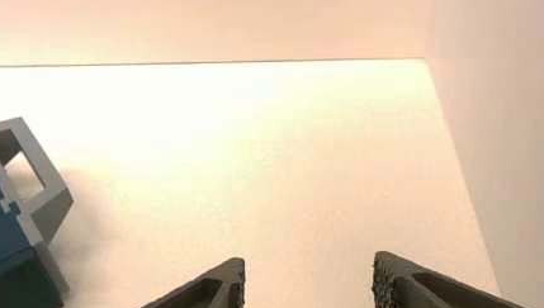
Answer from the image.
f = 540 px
1. Report the point-to-point distance between the spot at pixel [117, 301] and the spot at pixel [147, 70]. [inches]
In the real scene, the spot at pixel [117, 301] and the spot at pixel [147, 70] are separated by 13.6 inches, point to point.
2. Need depth of the spot at pixel [117, 301] from the camera. [inches]
The distance between the lens and the spot at pixel [117, 301] is 18.7 inches.
3. what depth is the spot at pixel [206, 287] at
[inches]
The distance between the lens and the spot at pixel [206, 287] is 4.5 inches.
4. I need to know if the spot at pixel [367, 171] is closer than 10 inches to the camera.
No
5. Need depth of the spot at pixel [526, 208] from the camera. [inches]
Along the camera's viewing axis, the spot at pixel [526, 208] is 17.6 inches out.
6. Depth to the spot at pixel [317, 192], please. [inches]
From the viewpoint of this photo, the spot at pixel [317, 192] is 22.2 inches away.
7. Need to know the nearer one: the spot at pixel [147, 70] or the spot at pixel [313, 146].
Comparing the spot at pixel [147, 70] and the spot at pixel [313, 146], the smaller distance from the camera belongs to the spot at pixel [313, 146].
